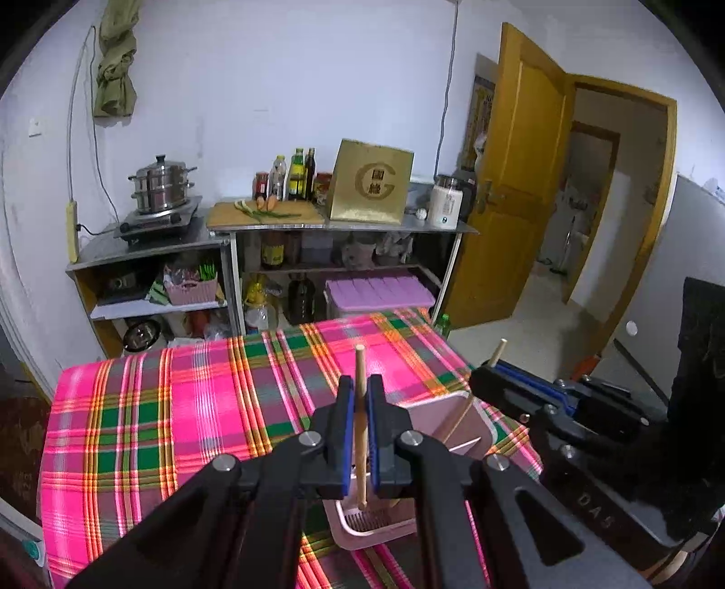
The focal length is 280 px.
What's the depth of the spot at 154,316 in this frame, in millimetres?
Answer: 1110
The spot at 490,153 is how far from the spot at 154,316, in millimetres?
Answer: 1847
How much further from the lens than the spot at 317,85 is the spot at 489,177, in millimetres?
Answer: 183
